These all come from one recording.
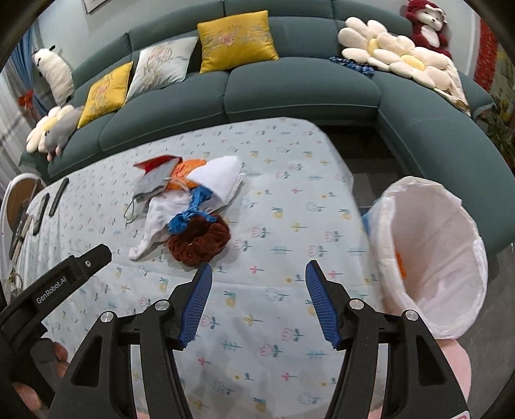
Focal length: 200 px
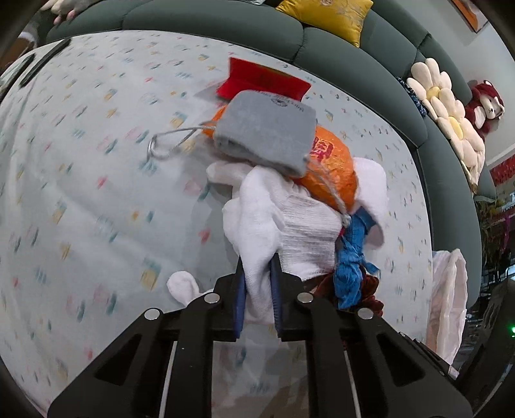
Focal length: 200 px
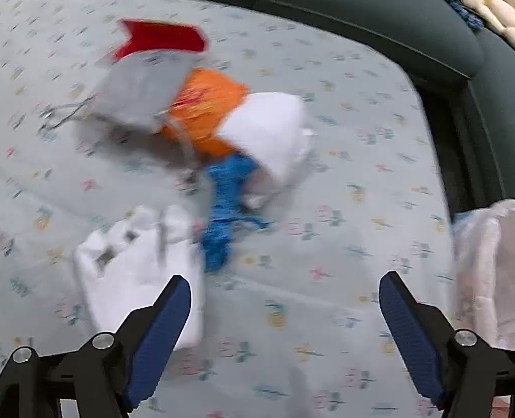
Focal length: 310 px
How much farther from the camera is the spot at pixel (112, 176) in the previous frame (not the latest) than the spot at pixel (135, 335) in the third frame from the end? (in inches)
2.5 inches
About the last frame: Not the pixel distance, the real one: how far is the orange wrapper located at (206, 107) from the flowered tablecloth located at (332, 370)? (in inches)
approx. 8.9 inches
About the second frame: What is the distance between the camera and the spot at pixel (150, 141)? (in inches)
approx. 5.8 inches
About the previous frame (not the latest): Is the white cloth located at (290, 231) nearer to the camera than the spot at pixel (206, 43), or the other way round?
the white cloth located at (290, 231)
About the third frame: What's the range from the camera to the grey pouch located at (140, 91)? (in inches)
approx. 9.1 inches
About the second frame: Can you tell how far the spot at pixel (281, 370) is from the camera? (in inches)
approx. 4.6 inches
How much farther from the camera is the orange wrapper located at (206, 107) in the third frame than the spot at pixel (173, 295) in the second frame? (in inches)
4.9 inches
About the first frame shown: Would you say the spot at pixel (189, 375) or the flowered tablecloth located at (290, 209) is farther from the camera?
the flowered tablecloth located at (290, 209)
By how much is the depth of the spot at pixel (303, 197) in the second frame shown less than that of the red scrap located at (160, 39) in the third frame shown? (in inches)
5.9 inches
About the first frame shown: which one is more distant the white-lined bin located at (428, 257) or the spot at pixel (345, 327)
the white-lined bin located at (428, 257)
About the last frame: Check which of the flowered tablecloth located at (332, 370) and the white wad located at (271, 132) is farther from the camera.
the white wad
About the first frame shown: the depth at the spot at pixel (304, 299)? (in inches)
approx. 8.4 inches
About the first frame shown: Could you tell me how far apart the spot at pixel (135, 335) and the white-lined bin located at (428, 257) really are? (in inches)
approx. 19.7 inches
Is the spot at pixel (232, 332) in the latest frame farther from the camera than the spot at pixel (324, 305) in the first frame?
yep
